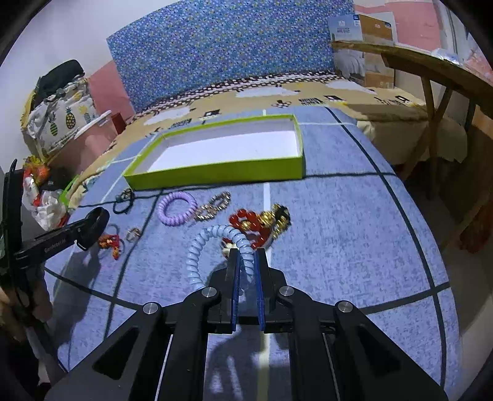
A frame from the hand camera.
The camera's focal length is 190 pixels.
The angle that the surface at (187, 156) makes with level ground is 0°.
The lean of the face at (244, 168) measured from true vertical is 1°.
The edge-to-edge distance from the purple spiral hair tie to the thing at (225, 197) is 1.5 cm.
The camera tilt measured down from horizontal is 43°.
